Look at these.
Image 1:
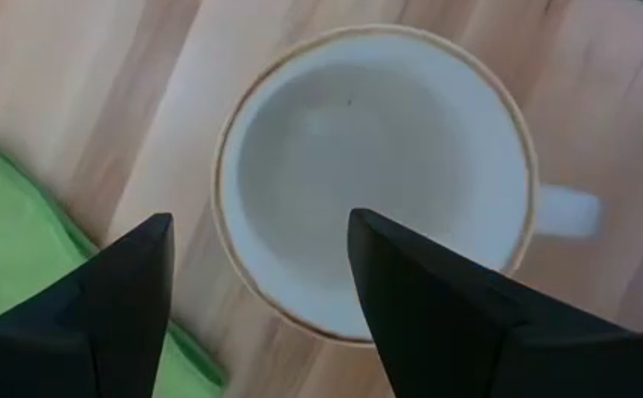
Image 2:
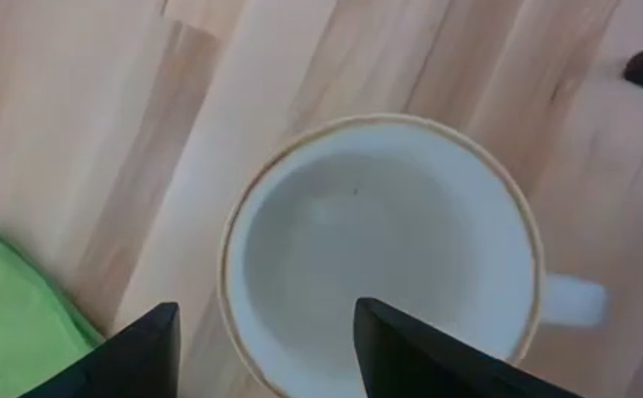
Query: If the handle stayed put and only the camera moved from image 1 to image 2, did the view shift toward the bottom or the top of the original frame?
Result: the top
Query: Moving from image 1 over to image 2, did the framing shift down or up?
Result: up
